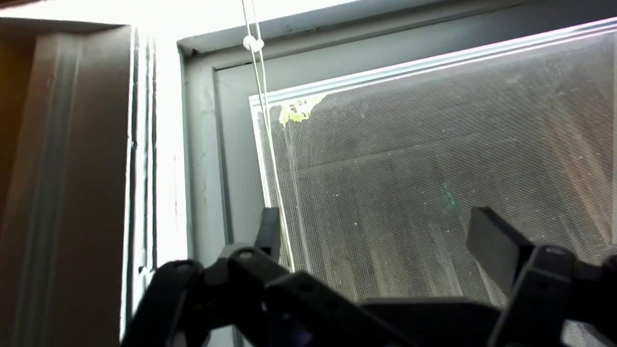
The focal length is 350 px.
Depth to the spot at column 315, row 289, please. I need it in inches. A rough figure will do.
Close to 4 in.

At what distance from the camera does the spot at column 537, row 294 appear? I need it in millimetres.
89 mm, roughly.

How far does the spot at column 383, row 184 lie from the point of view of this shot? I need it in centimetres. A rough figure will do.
That's 32 cm.

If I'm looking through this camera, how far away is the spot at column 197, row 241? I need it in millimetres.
Roughly 280 mm.

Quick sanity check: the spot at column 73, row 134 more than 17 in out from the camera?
nope

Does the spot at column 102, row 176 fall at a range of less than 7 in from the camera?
nope

